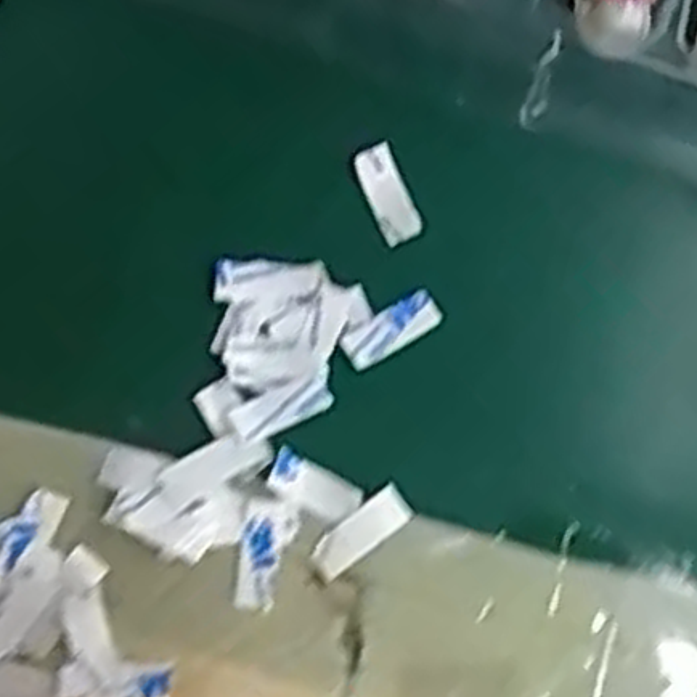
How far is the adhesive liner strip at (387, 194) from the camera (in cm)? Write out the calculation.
Edge pixels: (366, 148), (407, 241)
Physical span: about 2.9 cm
Span in pixels = sqrt((407 - 366)^2 + (241 - 148)^2) = 102 px
Focal length: about 1180 px
Distance = focal length * physical span / span in pixels = 1180 * 2.9 / 102 = 33.5 cm
